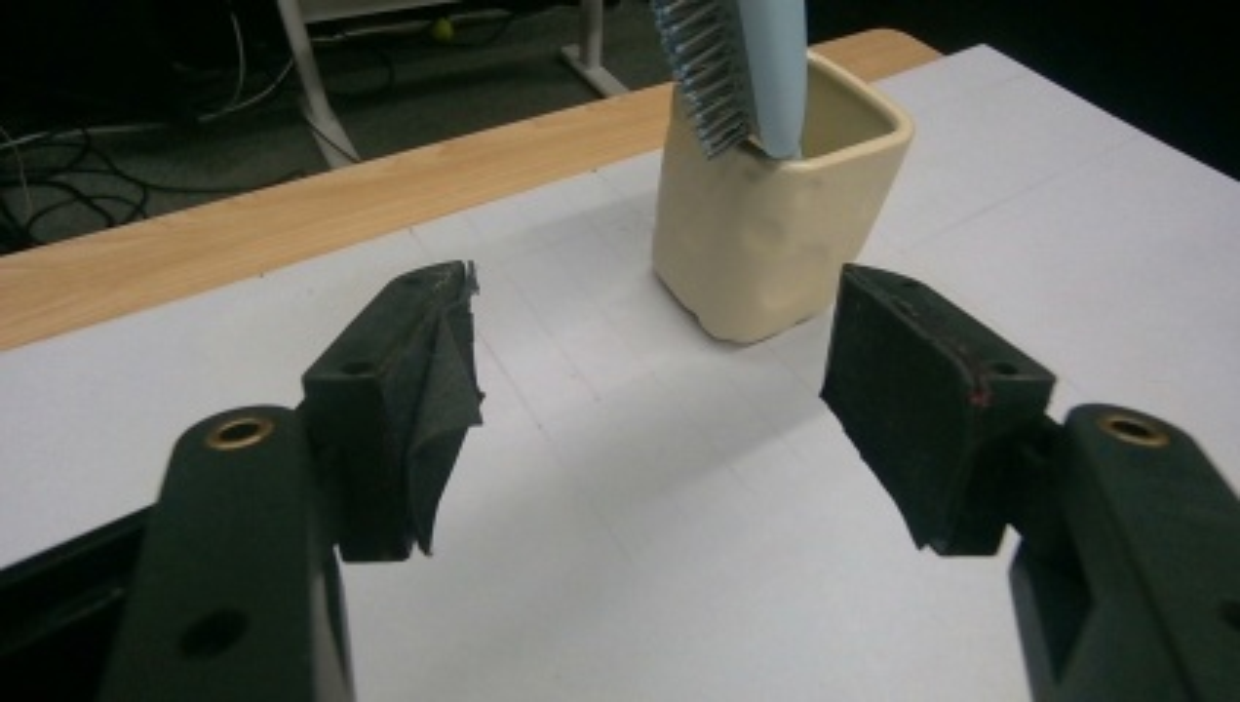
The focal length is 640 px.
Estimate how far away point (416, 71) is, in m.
1.774
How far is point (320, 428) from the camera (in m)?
0.077
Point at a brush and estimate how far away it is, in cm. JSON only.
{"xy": [735, 39], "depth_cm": 18.4}
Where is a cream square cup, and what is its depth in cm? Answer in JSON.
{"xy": [764, 220], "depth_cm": 24.8}
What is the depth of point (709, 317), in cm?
30.4
